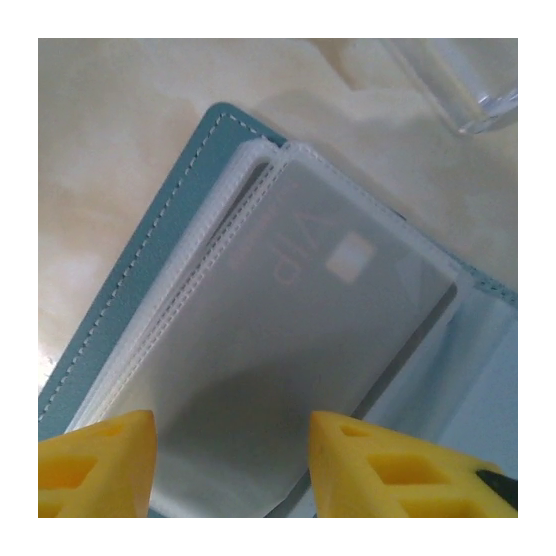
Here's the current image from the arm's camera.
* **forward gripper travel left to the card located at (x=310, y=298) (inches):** 0.6
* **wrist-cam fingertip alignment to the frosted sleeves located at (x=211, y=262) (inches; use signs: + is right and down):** -0.2, -1.4
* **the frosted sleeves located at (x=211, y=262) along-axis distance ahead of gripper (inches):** 0.8
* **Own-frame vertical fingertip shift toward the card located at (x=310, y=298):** up
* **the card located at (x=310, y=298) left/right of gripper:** right
